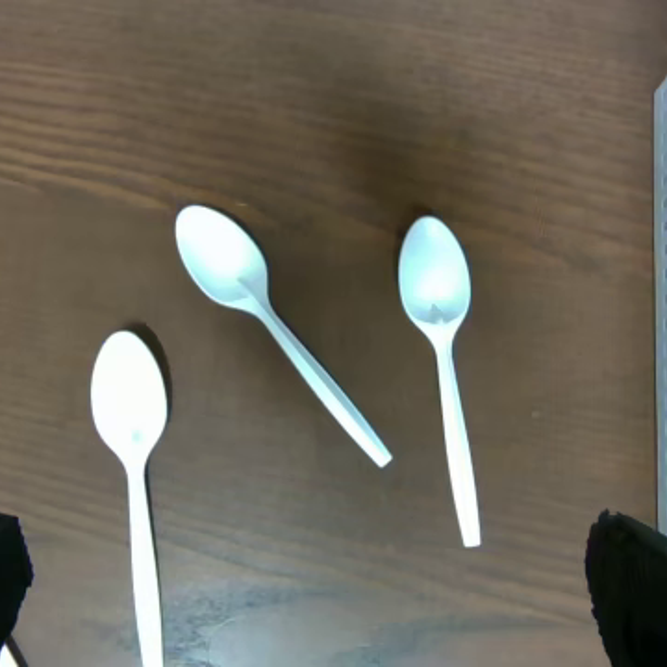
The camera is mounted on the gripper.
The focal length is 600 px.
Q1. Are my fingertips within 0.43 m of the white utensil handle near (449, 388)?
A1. yes

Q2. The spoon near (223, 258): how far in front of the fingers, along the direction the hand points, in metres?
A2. 0.235 m

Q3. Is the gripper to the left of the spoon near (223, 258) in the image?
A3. no

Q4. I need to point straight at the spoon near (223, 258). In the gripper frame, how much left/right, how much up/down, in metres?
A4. left 0.040 m and down 0.033 m

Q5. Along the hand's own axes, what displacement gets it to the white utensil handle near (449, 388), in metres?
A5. right 0.078 m, down 0.091 m and forward 0.199 m

